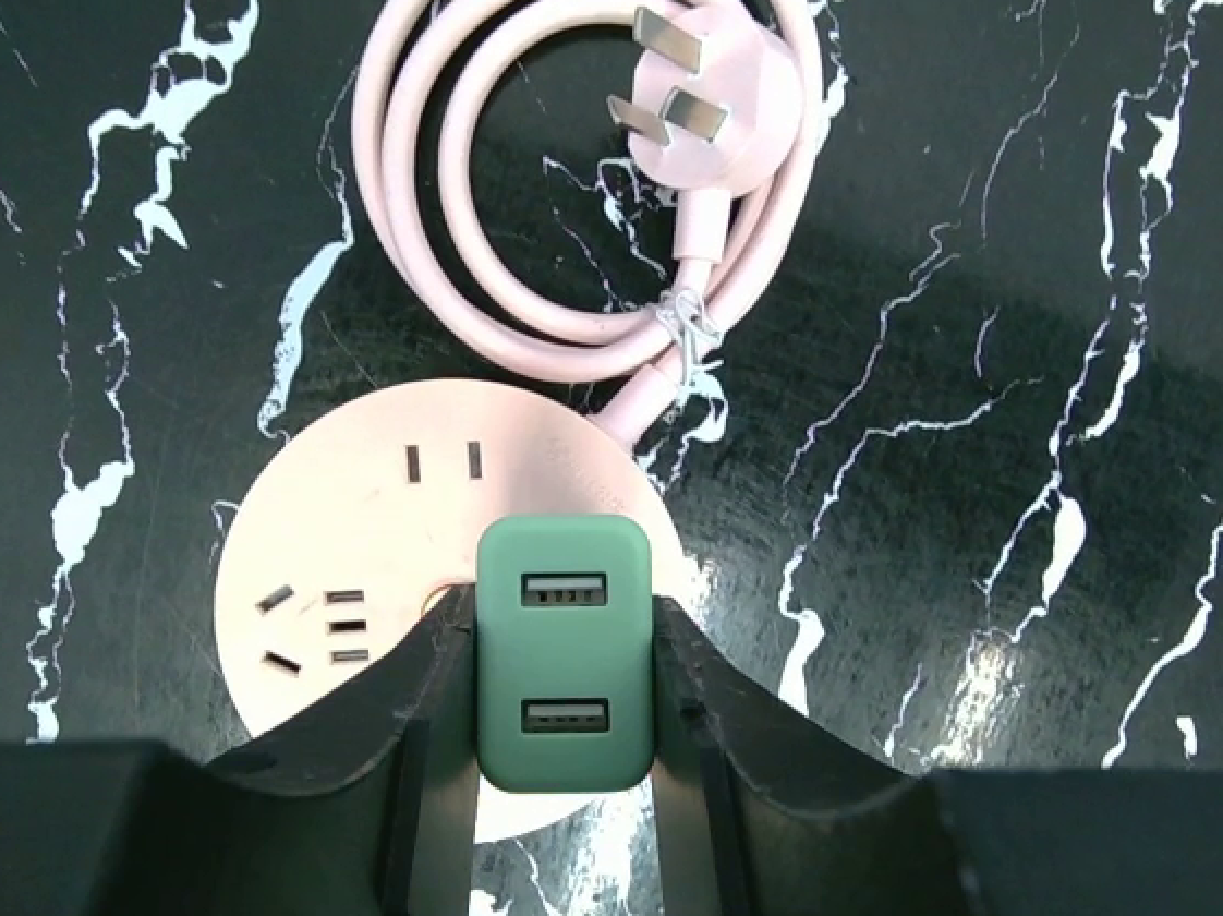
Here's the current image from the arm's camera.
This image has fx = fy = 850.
A scanner reads this picture one horizontal line at a time, beginning with the bottom line. Which of the plug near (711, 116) or the green USB charger does it reach first? Format: JSON Answer: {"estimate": "the green USB charger"}
If you scatter-plot the objects' pixel coordinates on matplotlib's default y-up axes without inverting them, which of the plug or the green USB charger is plotted lower? Format: JSON Answer: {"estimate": "the plug"}
